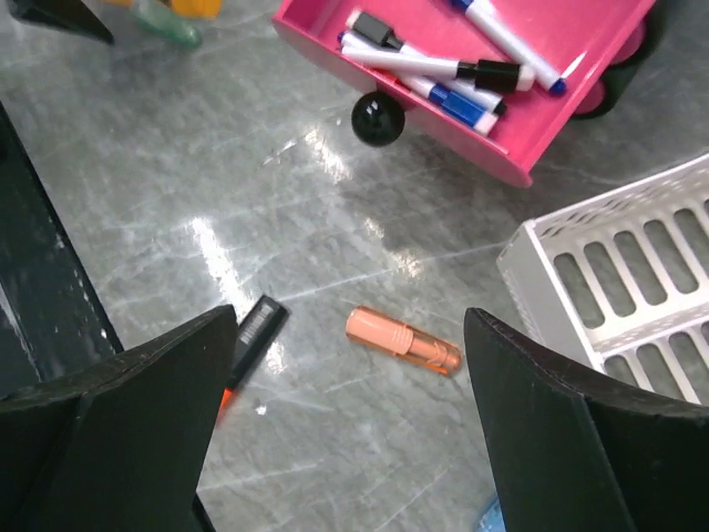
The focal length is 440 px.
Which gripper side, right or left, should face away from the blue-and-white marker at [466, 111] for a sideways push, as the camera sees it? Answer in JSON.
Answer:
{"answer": "left"}
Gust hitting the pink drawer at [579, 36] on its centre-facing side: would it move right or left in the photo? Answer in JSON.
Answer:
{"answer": "right"}
